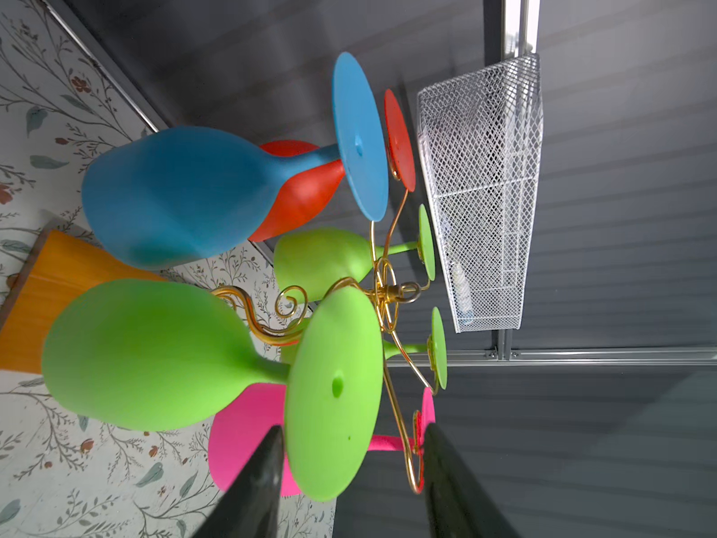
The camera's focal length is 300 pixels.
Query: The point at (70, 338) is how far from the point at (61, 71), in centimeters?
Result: 33.0
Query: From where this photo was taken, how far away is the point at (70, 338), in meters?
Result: 0.155
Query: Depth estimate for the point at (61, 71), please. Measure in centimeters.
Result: 31.8
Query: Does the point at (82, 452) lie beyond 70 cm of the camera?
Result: no
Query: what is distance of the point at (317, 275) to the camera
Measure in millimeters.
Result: 323
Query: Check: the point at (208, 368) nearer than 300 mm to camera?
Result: yes
